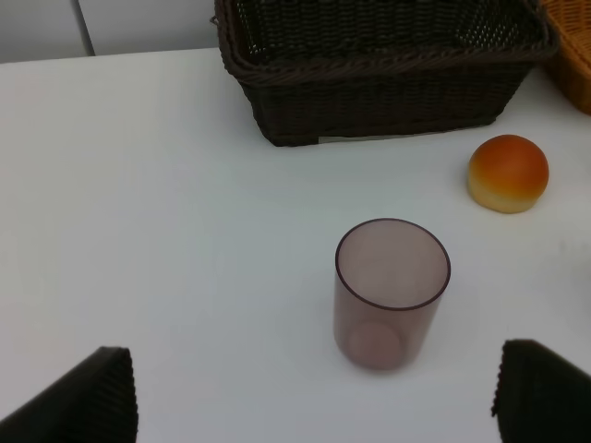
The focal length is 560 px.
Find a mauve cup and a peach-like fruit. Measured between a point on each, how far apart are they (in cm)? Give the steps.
Mauve cup: at (390, 293), depth ≈ 39.7 cm
Peach-like fruit: at (507, 173), depth ≈ 45.8 cm
Difference across the image ≈ 13.8 cm
Depth difference = 45.8 - 39.7 = 6.1 cm
Distance = √(difference across the image² + depth difference²) = √(13.8² + 6.1²) = 15.1 cm
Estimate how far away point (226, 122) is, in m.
0.563
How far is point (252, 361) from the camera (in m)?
0.397
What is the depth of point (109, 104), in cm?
58.0
